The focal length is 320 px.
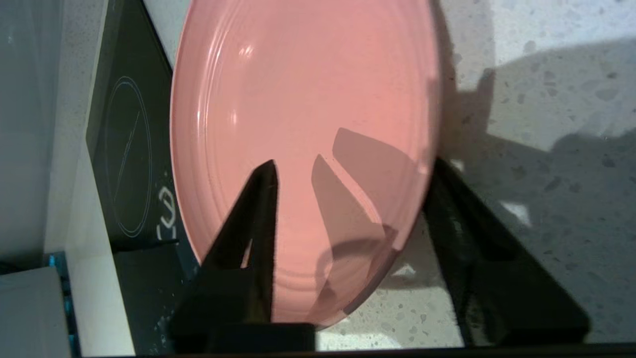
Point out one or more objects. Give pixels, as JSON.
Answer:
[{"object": "speckled pale counter", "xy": [547, 99]}, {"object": "pink plate", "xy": [298, 99]}, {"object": "black cooktop", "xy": [129, 149]}]

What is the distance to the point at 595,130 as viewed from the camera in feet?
0.349

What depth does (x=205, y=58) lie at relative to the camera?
9.69 inches

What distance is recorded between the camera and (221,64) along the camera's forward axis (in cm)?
24.2
